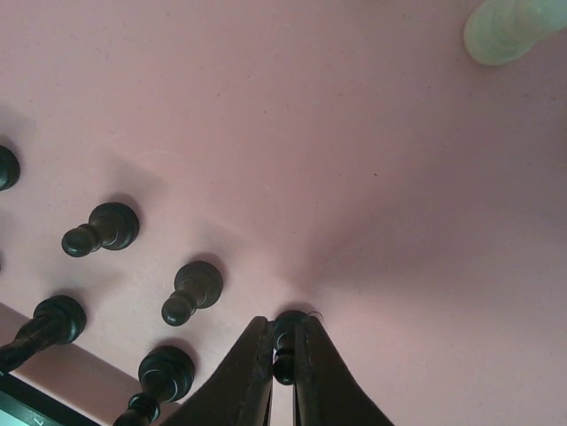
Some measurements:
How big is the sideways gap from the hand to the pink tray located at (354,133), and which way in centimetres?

right 1.9 cm

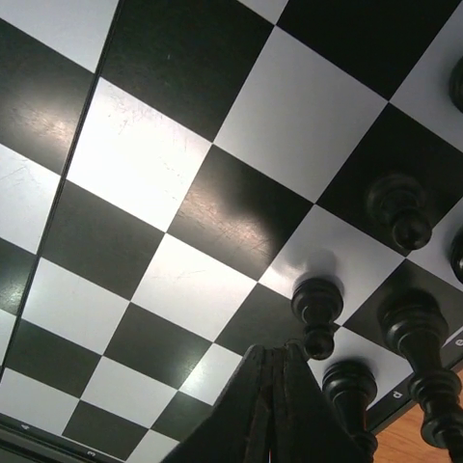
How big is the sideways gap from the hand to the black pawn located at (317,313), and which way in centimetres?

right 1.2 cm

